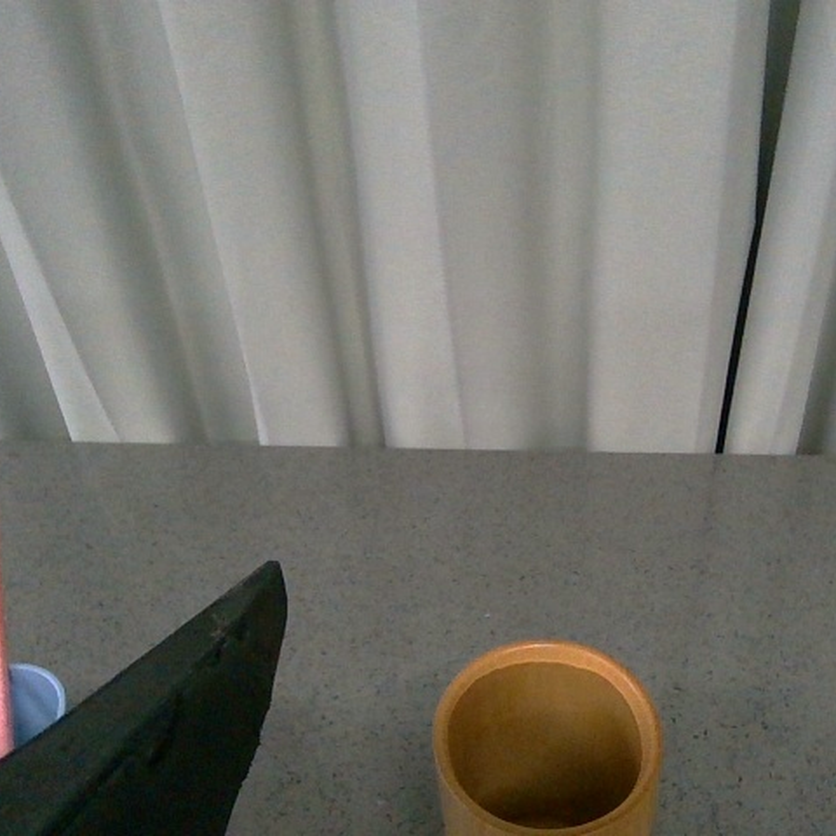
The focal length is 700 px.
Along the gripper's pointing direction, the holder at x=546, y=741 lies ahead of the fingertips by 5 inches.
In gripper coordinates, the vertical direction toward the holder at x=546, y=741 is down.
